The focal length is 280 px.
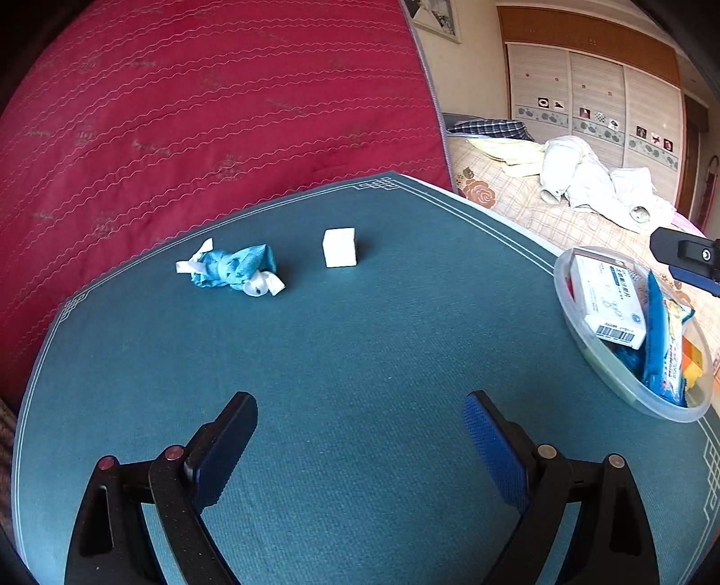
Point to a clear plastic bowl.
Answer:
[585, 347]

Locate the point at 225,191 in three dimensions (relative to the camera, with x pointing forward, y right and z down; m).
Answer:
(0.501, -0.293, -0.270)

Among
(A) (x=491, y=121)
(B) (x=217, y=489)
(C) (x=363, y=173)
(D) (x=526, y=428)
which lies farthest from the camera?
(A) (x=491, y=121)

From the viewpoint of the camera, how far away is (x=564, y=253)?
0.22 meters

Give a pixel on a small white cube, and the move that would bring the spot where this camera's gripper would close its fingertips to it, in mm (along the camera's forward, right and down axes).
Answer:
(340, 247), offset (140, -21, -104)

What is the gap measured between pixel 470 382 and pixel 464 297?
9.0 cm

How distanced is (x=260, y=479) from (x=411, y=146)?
808 millimetres

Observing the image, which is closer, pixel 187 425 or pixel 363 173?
pixel 187 425

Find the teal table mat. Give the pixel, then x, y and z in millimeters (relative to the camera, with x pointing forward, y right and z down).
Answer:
(360, 342), at (211, -1, 19)

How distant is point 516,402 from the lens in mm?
159

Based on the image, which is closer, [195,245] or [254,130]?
[195,245]

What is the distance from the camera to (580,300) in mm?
168

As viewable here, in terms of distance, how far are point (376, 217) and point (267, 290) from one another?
0.19m

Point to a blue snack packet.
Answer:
[671,360]

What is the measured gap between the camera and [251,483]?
13.5 cm

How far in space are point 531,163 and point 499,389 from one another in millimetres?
1061

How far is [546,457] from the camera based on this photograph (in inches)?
2.52

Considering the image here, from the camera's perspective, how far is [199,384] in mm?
190

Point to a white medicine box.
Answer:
[608, 299]

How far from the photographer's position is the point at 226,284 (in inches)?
10.92

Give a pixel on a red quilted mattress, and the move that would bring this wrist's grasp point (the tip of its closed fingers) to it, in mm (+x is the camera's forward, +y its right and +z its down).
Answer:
(203, 112), offset (274, -343, -479)

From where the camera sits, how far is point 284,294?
10.35 inches

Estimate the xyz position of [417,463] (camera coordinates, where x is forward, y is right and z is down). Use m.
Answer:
(0.141, 0.032, 0.083)
